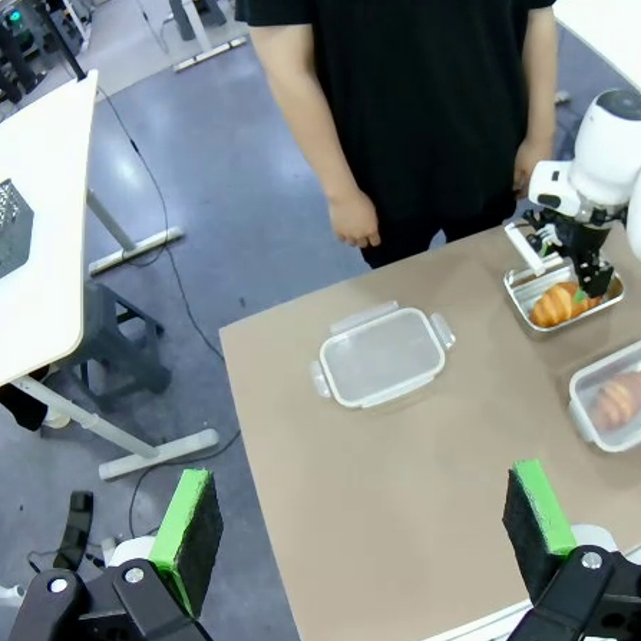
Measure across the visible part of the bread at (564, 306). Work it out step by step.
Real size ≈ 6.0 cm
Opposite edges: (554, 285), (571, 319)
Size in the image = √((571 − 554)² + (319 − 285)²) = 38 px
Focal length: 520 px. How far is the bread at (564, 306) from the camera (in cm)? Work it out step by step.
Depth = focal length × real size ÷ size in the image = 520 × 6.0 ÷ 38 = 82.1 cm
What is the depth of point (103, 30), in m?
3.634
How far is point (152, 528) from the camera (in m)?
1.650
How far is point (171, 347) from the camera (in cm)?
196.2
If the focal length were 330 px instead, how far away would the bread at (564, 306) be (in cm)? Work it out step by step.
Depth = focal length × real size ÷ size in the image = 330 × 6.0 ÷ 38 = 52.1 cm
